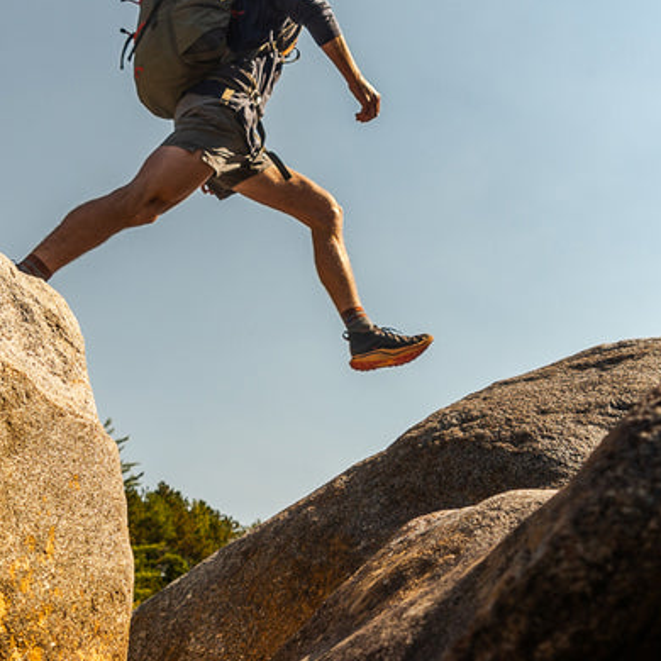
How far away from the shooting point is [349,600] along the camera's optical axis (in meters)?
2.95

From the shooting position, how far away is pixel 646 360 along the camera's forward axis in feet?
17.3

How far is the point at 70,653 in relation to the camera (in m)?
2.84

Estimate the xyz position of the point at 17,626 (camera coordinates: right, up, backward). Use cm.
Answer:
(-83, -78, -262)

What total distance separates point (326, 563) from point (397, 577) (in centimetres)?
172

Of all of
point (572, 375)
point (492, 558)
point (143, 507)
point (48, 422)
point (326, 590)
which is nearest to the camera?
point (492, 558)

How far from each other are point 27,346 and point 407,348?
280 cm

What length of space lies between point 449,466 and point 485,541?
1.94 m

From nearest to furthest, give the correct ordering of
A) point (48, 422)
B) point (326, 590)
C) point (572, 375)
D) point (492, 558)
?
1. point (492, 558)
2. point (48, 422)
3. point (326, 590)
4. point (572, 375)

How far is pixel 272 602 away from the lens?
4.46 metres

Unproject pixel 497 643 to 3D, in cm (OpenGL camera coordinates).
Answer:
(26, -49, -165)

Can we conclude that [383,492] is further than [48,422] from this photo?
Yes

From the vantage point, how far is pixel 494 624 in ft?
5.47

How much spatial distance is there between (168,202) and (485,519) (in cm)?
239

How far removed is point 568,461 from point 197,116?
2.36 m

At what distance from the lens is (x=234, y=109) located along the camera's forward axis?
498cm

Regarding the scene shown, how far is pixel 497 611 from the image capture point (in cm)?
168

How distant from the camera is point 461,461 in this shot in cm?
466

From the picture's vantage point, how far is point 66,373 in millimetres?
3165

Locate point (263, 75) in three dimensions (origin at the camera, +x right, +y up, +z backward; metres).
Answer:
(-0.36, 1.36, -5.28)

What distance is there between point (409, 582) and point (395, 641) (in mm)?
492

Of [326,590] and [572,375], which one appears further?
[572,375]

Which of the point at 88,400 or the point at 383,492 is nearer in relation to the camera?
the point at 88,400
